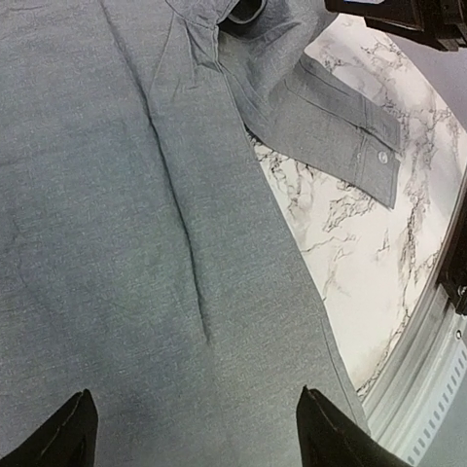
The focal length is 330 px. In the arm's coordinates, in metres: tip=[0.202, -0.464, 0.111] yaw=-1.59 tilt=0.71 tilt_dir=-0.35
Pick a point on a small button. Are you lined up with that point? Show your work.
Small button: pixel (381, 157)
Where the gripper would land if it went straight down: (154, 367)
Offset right in the picture ~ 0.213 m
Offset up in the picture ~ 0.168 m
Picture right, in the arm's axes = (cos(yaw), sin(yaw)) = (cos(-1.59), sin(-1.59)) = (-0.019, -1.000)
Picture up, in the arm's axes = (-sin(yaw), cos(yaw)) = (1.000, -0.019)
Move = offset right * picture right + offset up * picture up = 0.213 * (-0.019, -1.000) + 0.168 * (1.000, -0.019) = (0.164, -0.216) m
New position = tip + move = (0.202, -0.464) + (0.164, -0.216) = (0.366, -0.680) m
Length of the move = sqrt(0.164**2 + (-0.216)**2) = 0.271 m
Lined up (within 0.02 m)? 0.271 >= 0.02, so no
